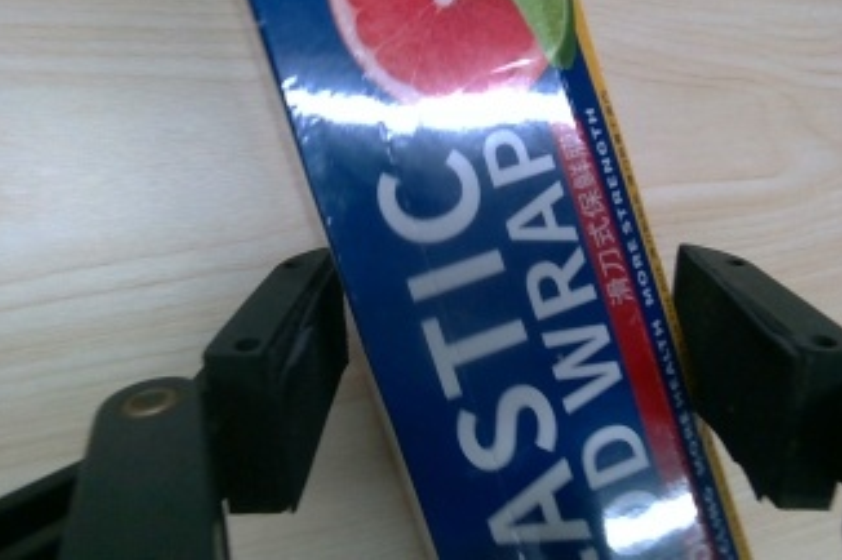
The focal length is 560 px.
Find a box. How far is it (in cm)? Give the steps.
Location: (424, 34)
Opposite edges: (347, 292), (638, 201)
Apparent span = sqrt((638 - 347)^2 + (292 - 201)^2) = 305 px
Real span ≈ 4.6 cm
Distance = focal length * real span / apparent span = 560 * 4.6 / 305 = 8.4 cm
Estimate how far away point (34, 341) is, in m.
0.111
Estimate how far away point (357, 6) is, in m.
0.082
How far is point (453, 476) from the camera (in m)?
0.079
